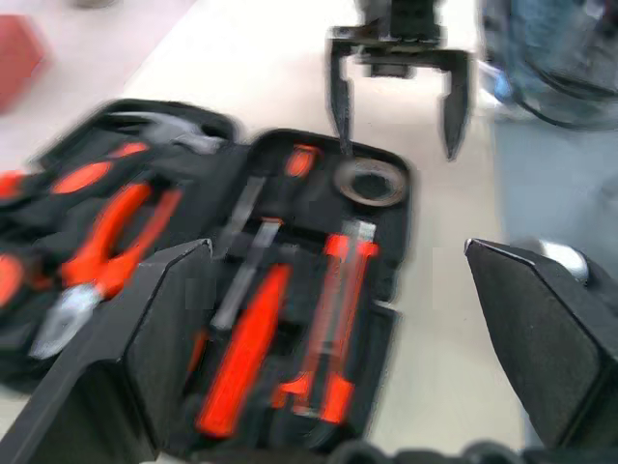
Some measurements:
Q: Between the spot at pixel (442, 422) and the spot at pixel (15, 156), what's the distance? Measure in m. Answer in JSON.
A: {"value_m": 0.414}
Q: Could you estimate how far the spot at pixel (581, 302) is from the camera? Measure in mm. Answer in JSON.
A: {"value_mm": 67}
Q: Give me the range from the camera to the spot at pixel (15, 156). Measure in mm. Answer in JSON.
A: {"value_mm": 350}
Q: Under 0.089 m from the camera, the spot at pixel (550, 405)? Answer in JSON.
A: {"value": true}
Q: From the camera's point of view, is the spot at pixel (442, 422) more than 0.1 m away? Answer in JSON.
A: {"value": true}
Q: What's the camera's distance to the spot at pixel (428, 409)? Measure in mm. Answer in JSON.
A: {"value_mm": 225}
